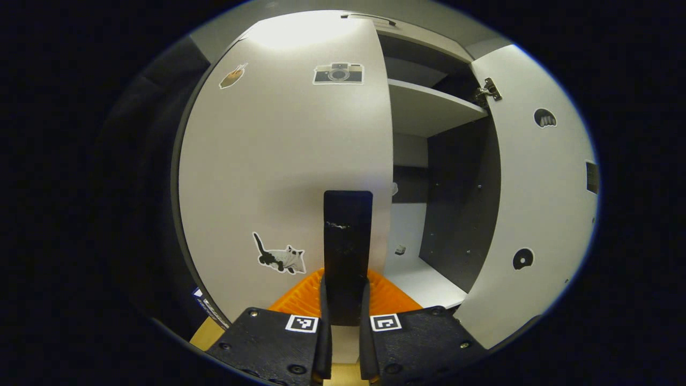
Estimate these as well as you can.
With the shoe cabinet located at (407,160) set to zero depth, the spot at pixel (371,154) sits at -348 mm.
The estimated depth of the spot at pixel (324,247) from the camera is 105 mm.
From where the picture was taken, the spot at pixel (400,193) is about 501 mm away.
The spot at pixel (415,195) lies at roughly 501 mm from the camera.
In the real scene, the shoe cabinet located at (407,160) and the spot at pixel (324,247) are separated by 459 mm, point to point.
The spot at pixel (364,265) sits 106 mm from the camera.
